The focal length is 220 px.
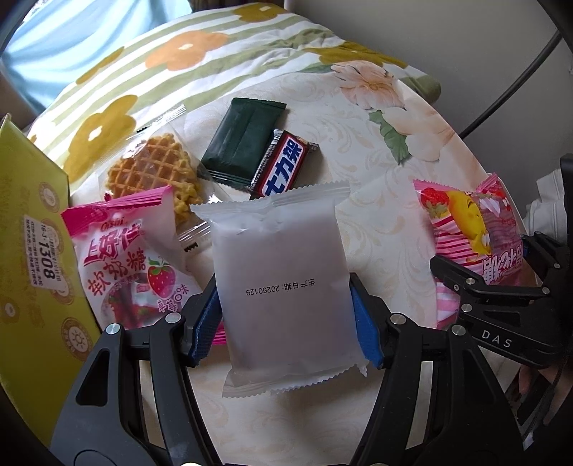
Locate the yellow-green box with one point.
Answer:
(32, 244)

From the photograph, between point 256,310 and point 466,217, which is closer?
point 256,310

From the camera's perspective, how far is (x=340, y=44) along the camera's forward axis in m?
0.532

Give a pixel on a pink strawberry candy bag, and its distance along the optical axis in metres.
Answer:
[129, 258], 0.110 metres

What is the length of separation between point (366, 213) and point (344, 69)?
0.195 meters

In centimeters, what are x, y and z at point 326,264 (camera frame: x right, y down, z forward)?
(1.9, 2.0, 10.0)

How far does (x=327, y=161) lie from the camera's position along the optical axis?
0.187 m

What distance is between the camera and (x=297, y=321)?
9.3 cm

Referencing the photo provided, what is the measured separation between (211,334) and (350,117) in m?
0.222

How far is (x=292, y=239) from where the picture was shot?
0.102m

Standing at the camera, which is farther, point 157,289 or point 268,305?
point 157,289

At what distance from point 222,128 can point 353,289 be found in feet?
0.550

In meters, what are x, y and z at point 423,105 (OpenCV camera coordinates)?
(0.170, -0.142, 0.207)

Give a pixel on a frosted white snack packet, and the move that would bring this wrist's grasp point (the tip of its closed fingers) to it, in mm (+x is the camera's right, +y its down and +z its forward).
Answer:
[283, 280], offset (-1, -8, -34)

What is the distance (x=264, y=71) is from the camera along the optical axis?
0.490 metres

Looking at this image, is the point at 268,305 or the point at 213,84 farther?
the point at 213,84

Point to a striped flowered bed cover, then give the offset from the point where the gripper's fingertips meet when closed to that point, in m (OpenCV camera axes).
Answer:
(161, 65), offset (-0.399, -0.531, 0.362)

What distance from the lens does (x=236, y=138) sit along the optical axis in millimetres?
179

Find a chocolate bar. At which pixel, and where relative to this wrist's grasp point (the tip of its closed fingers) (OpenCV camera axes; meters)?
(283, 165), offset (-0.002, -0.076, 0.032)

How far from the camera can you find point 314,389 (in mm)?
124

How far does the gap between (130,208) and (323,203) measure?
0.112m

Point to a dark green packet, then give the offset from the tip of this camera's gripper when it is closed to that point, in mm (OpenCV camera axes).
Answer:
[244,140], offset (-36, -103, 48)

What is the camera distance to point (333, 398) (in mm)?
121
